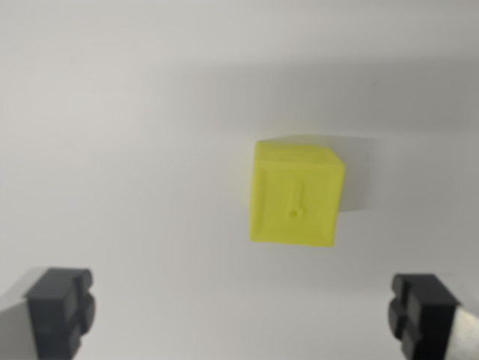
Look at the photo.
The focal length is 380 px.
Question: Camera-to-small yellow cube range? A rough figure will do.
Answer: 0.23m

Question: Please check if the small yellow cube's width goes beyond 0.04m.
Answer: yes

